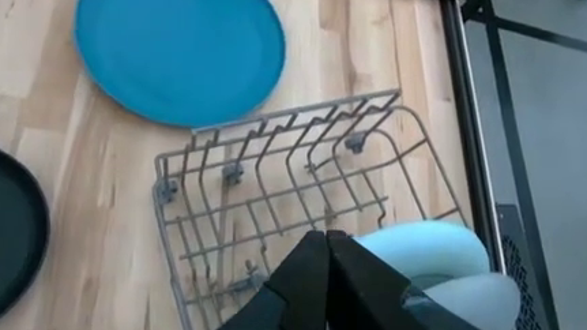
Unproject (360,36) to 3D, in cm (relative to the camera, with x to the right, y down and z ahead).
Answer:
(10.2, -19.7, 67.9)

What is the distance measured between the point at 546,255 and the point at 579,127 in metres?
0.679

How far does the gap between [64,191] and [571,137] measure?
2075 millimetres

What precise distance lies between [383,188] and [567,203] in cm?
154.6

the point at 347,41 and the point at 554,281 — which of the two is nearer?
the point at 347,41

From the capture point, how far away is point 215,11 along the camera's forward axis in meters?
0.602

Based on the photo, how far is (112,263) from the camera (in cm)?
45.1

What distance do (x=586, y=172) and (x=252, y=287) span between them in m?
1.900

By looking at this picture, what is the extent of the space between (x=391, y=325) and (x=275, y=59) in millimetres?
566

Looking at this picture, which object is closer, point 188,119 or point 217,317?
point 217,317

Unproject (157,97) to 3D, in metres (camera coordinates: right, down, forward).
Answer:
(-0.165, -0.081, 0.528)

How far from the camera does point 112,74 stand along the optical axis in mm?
517

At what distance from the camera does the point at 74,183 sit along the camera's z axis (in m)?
0.467

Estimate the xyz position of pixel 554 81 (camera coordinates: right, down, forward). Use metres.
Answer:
(1.195, -0.383, 2.034)

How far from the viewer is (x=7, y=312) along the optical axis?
1.329 feet

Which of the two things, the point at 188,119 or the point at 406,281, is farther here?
the point at 188,119

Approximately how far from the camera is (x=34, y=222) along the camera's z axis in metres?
0.427

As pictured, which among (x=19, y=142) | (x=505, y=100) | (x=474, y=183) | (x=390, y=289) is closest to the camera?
(x=390, y=289)

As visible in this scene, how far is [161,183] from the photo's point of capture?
49.8cm

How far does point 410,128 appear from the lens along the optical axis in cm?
64.7

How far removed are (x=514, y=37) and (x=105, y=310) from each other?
84.50 inches

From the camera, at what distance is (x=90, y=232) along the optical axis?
17.91 inches

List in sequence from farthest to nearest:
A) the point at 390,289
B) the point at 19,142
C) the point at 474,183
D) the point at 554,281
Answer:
the point at 554,281 > the point at 474,183 > the point at 19,142 > the point at 390,289
